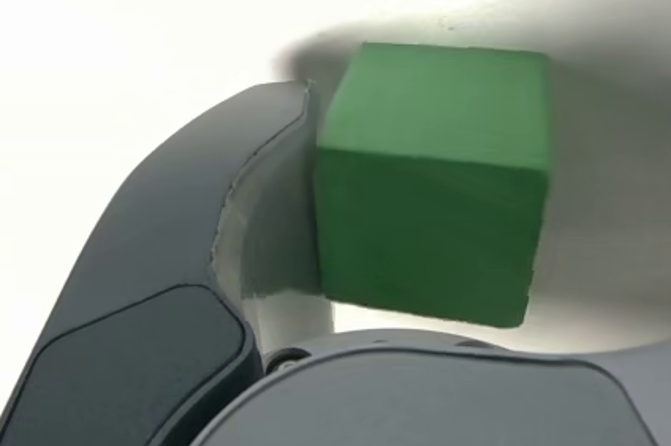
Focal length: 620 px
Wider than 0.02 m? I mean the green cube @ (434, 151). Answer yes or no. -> yes
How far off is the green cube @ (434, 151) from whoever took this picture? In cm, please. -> 10.2 cm
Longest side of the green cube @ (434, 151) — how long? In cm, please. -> 5.4 cm
